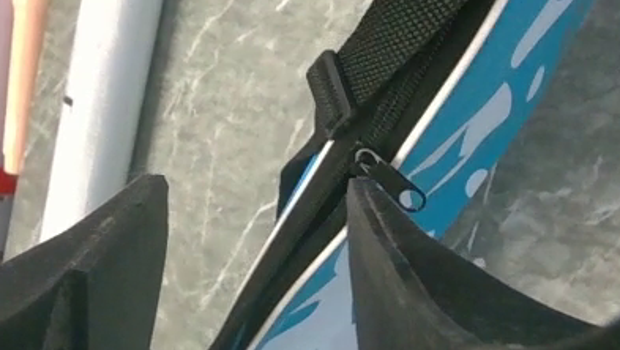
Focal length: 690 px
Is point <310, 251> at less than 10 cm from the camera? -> no
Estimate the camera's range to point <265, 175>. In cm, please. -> Estimated at 51.6 cm.
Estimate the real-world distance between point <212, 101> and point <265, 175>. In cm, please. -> 8.2 cm or so.
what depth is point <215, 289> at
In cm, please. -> Roughly 55.5 cm.
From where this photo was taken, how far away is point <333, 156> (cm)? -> It's about 20.6 cm away.
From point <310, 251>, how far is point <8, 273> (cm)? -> approx 15.6 cm
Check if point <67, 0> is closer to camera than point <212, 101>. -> no
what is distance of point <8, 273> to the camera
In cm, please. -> Its depth is about 9.0 cm.
